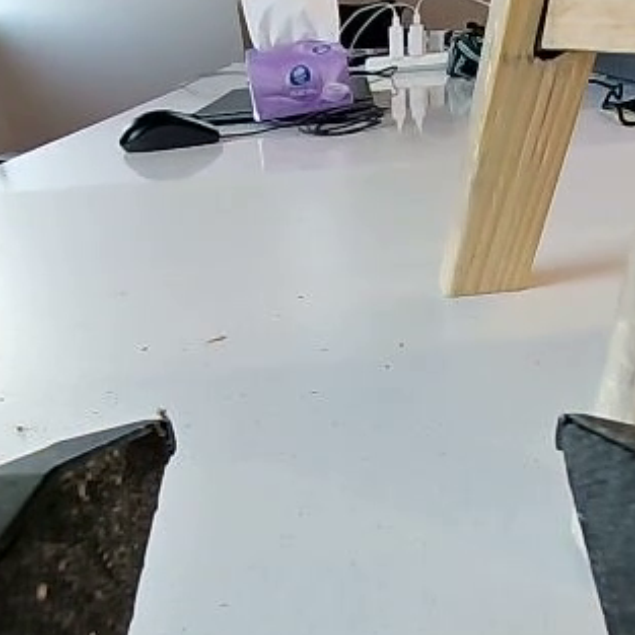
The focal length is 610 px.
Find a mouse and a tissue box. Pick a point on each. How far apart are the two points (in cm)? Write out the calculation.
Mouse: pixel (159, 130), depth ≈ 72.6 cm
Tissue box: pixel (299, 80), depth ≈ 74.4 cm
Offset in the image plane ≈ 17.8 cm
Depth offset = 74.4 − 72.6 = 1.8 cm
Total distance = √(offset in the image plane² + depth offset²) = √(17.8² + 1.8²) = 17.9 cm
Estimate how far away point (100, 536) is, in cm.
7.7
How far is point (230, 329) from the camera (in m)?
0.288
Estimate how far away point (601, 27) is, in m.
0.185
